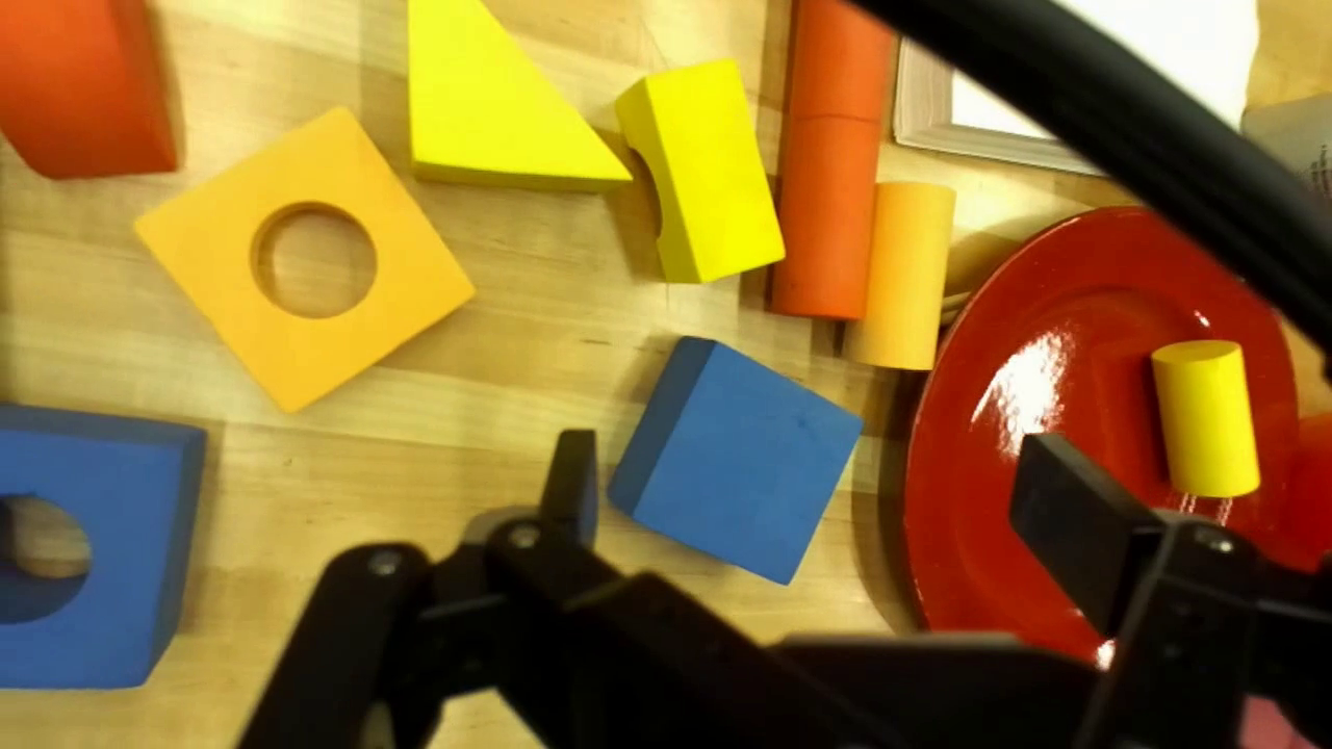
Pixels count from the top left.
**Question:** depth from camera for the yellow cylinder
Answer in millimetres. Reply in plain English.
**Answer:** The distance from the camera to the yellow cylinder is 402 millimetres.

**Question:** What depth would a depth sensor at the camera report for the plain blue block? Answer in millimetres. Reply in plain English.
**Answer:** The estimated depth of the plain blue block from the camera is 298 millimetres.

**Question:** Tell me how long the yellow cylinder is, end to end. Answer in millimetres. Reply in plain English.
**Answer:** The overall length of the yellow cylinder works out to 84 millimetres.

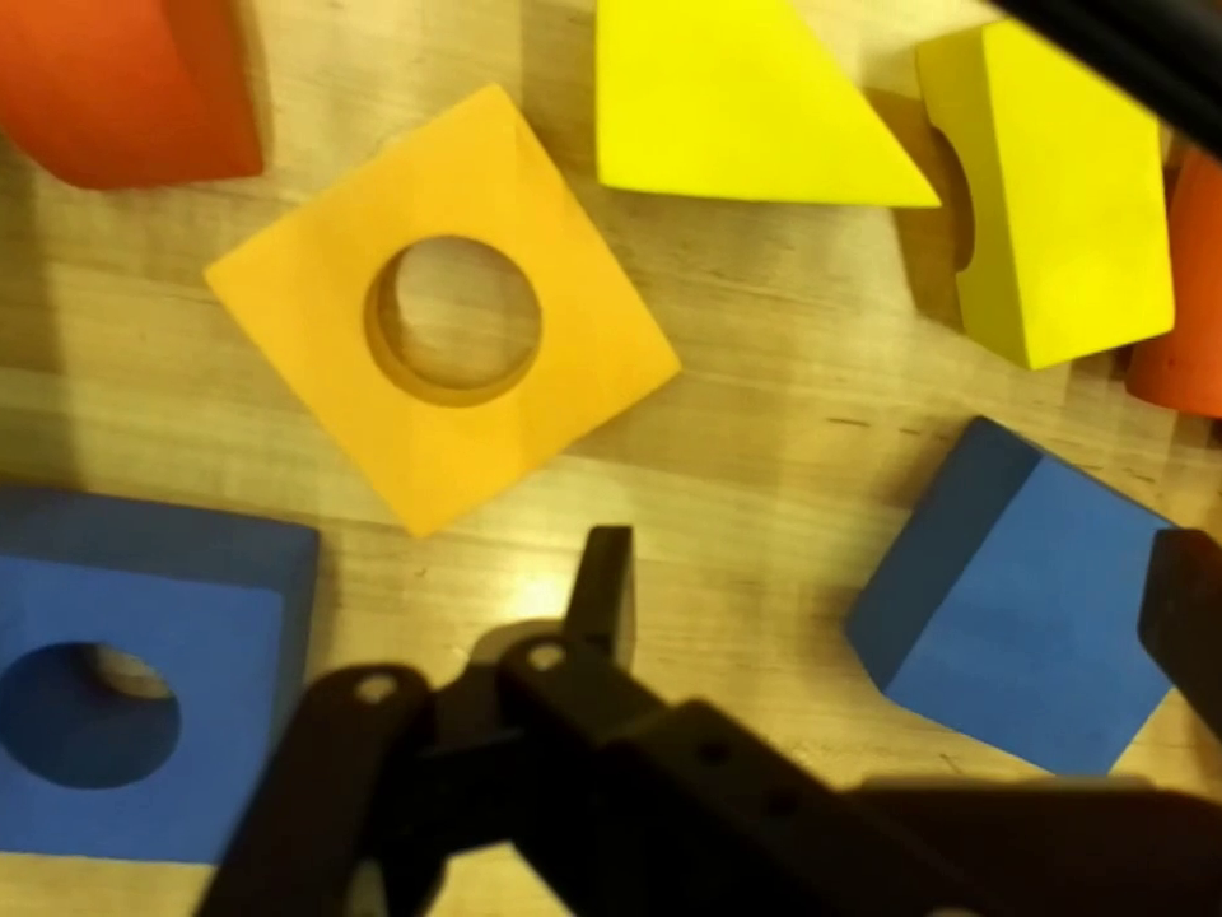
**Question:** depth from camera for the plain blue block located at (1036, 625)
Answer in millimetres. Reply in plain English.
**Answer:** The distance from the camera to the plain blue block located at (1036, 625) is 244 millimetres.

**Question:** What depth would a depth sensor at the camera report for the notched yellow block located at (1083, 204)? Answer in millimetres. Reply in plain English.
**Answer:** The estimated depth of the notched yellow block located at (1083, 204) from the camera is 208 millimetres.

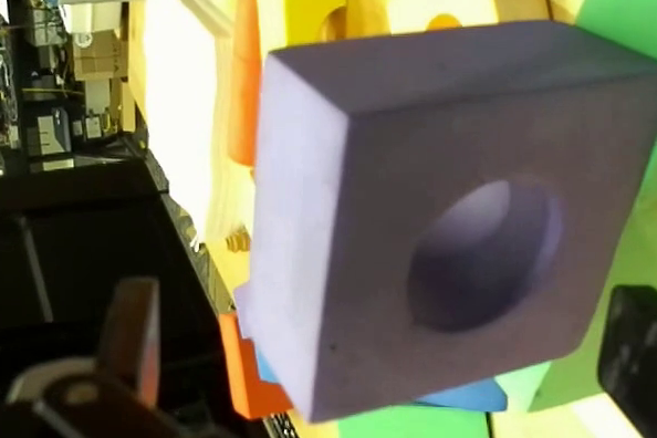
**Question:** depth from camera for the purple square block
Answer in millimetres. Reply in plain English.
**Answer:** The distance from the camera to the purple square block is 151 millimetres.

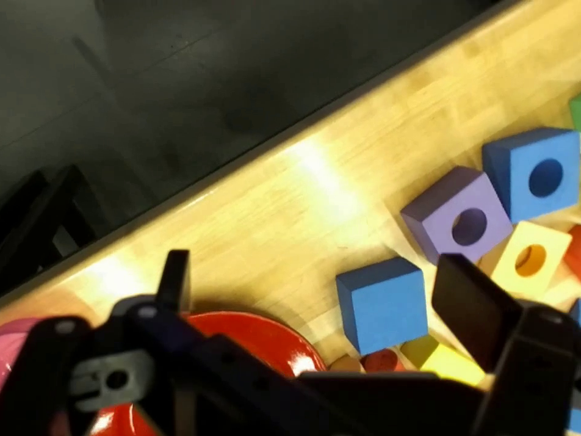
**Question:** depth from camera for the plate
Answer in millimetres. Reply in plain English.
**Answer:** The distance from the camera to the plate is 445 millimetres.

